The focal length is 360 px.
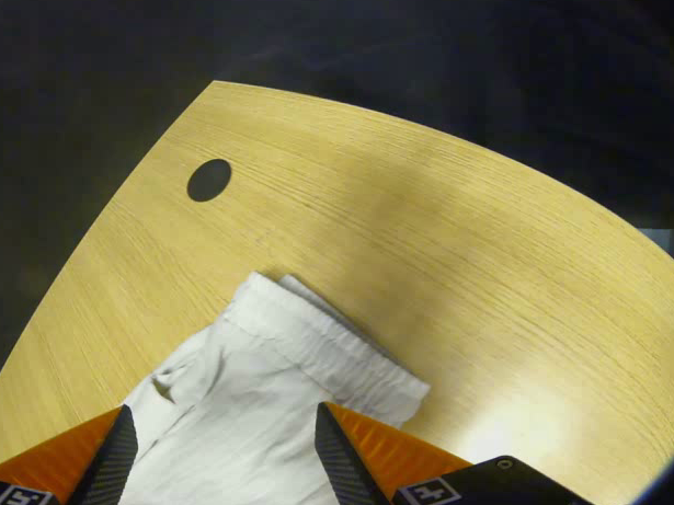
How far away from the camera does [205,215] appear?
1.072 ft

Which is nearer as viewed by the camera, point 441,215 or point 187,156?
point 441,215

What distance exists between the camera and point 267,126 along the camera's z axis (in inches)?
14.14

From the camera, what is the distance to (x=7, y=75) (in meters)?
0.18

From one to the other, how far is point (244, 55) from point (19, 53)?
0.31m

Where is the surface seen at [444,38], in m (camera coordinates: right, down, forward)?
(0.222, -0.393, 0.472)

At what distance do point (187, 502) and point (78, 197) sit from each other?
408 millimetres

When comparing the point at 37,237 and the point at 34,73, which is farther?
the point at 37,237

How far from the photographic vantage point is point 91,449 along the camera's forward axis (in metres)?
0.08

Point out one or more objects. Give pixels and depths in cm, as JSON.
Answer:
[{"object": "table", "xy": [499, 298], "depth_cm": 22.8}, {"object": "trousers", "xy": [225, 431], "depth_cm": 22.2}]

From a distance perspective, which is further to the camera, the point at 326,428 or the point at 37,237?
the point at 37,237

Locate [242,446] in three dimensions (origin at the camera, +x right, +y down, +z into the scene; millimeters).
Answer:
(-57, 161, 214)

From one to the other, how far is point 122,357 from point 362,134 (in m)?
0.34

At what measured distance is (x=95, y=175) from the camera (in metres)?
0.35

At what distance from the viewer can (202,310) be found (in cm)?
28.1

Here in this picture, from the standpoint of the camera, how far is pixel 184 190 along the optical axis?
35.1 centimetres

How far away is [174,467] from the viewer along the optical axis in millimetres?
213

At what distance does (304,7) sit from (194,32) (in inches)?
6.33
